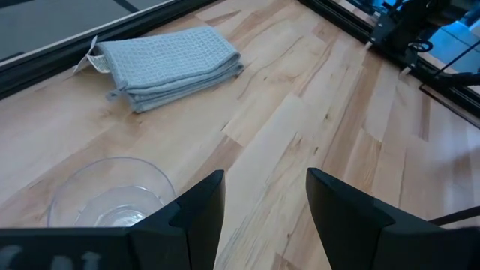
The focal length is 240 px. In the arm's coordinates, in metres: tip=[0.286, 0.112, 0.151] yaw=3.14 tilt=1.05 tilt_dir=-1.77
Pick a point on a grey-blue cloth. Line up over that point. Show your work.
Grey-blue cloth: at (166, 66)
Spot straight below the gripper: (199, 256)
Gap right in the picture: about -0.073 m
Gap up in the picture: about 0.218 m
Picture right, in the arm's axes = (cos(yaw), sin(yaw)) = (cos(3.14), sin(3.14)) = (-1.000, 0.002)
Picture up, in the arm's axes = (-sin(yaw), cos(yaw)) = (-0.002, -1.000)
Move = gap right * picture right + gap up * picture up = -0.073 * (-1.000, 0.002) + 0.218 * (-0.002, -1.000) = (0.073, -0.218) m
Goal = tip + move = (0.286, 0.112) + (0.073, -0.218) = (0.359, -0.106) m
Distance to move = sqrt(0.073^2 + (-0.218)^2) = 0.230 m
Lined up already (within 0.02 m)? 0.230 >= 0.02, so no
